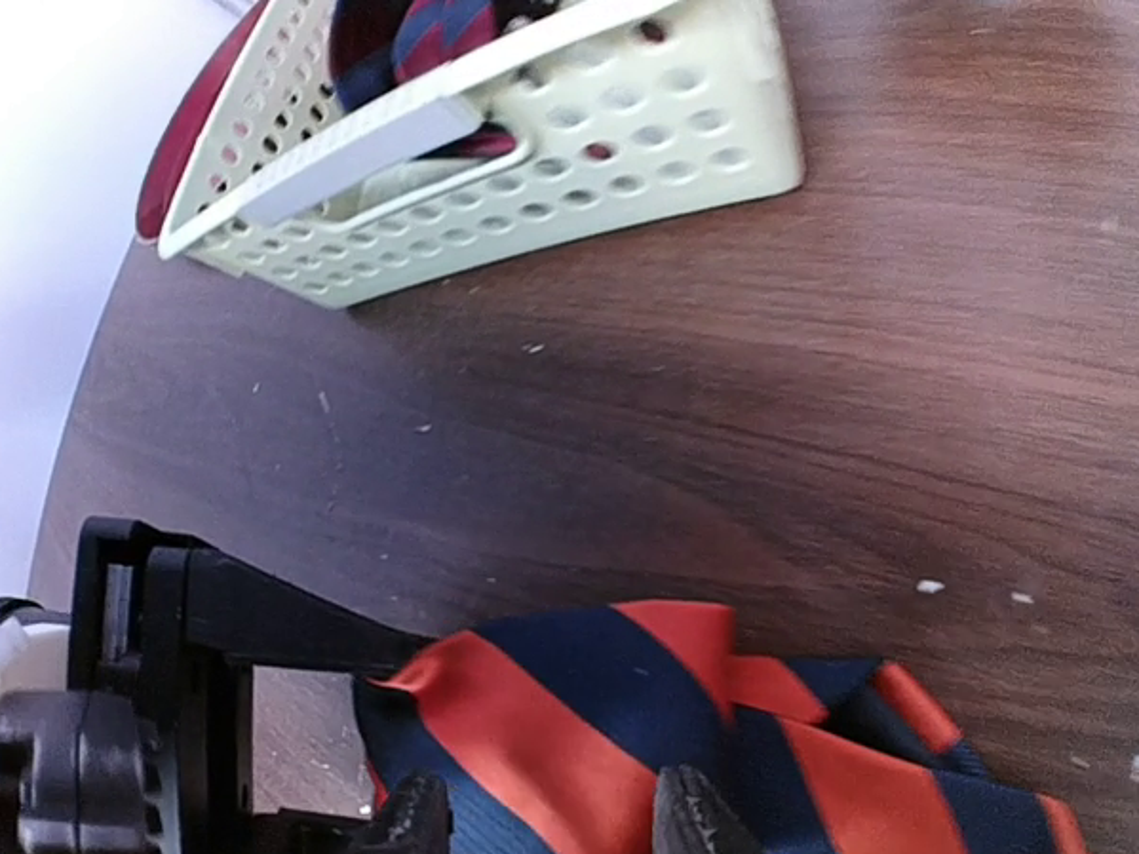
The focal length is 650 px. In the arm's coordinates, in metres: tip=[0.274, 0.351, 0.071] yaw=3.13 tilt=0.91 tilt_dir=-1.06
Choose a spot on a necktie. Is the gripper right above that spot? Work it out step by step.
Necktie: pixel (550, 718)
Spot straight below the gripper: (581, 788)
Gap right in the picture: about -0.007 m
Gap up in the picture: about 0.012 m
Picture right, in the arm's axes = (cos(yaw), sin(yaw)) = (cos(3.13), sin(3.13)) = (-1.000, 0.012)
Picture up, in the arm's axes = (-sin(yaw), cos(yaw)) = (-0.012, -1.000)
Move = gap right * picture right + gap up * picture up = -0.007 * (-1.000, 0.012) + 0.012 * (-0.012, -1.000) = (0.007, -0.012) m
New position = tip + move = (0.274, 0.351) + (0.007, -0.012) = (0.281, 0.339) m
Length of the move = sqrt(0.007^2 + (-0.012)^2) = 0.014 m
Lined up (within 0.02 m)? 0.014 < 0.02, so yes
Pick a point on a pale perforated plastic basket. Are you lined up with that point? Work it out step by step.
Pale perforated plastic basket: pixel (647, 109)
Spot straight below the gripper: (581, 788)
Gap right in the picture: about 0.025 m
Gap up in the picture: about 0.138 m
Picture right, in the arm's axes = (cos(yaw), sin(yaw)) = (cos(3.13), sin(3.13)) = (-1.000, 0.012)
Picture up, in the arm's axes = (-sin(yaw), cos(yaw)) = (-0.012, -1.000)
Move = gap right * picture right + gap up * picture up = 0.025 * (-1.000, 0.012) + 0.138 * (-0.012, -1.000) = (-0.027, -0.138) m
New position = tip + move = (0.274, 0.351) + (-0.027, -0.138) = (0.247, 0.213) m
Length of the move = sqrt((-0.027)^2 + (-0.138)^2) = 0.141 m
Lined up (within 0.02 m)? 0.141 >= 0.02, so no
